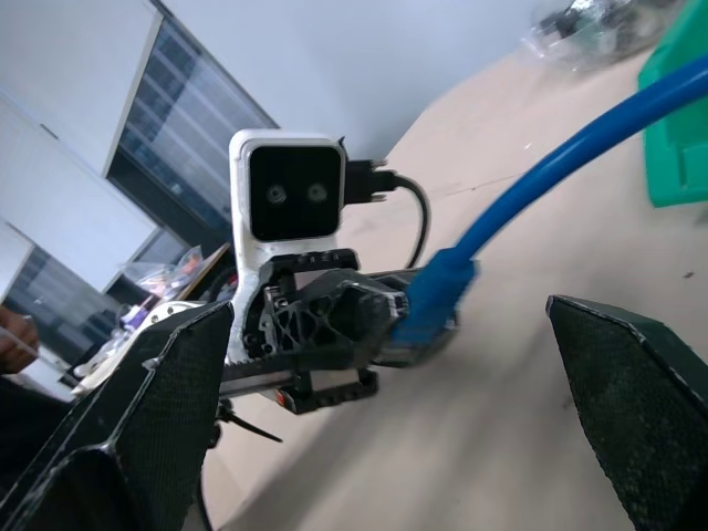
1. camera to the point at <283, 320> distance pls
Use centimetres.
Somewhere near 16.4 cm.
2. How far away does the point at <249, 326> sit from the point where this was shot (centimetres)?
The depth is 19.0 cm.
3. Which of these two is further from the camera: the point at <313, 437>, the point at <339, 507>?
The point at <313, 437> lies farther out.
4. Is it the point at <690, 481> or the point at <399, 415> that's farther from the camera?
The point at <399, 415> lies farther out.
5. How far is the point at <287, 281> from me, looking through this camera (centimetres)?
I'd say 17.8 cm.
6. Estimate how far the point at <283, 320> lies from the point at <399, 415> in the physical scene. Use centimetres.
My estimate is 13.9 cm.
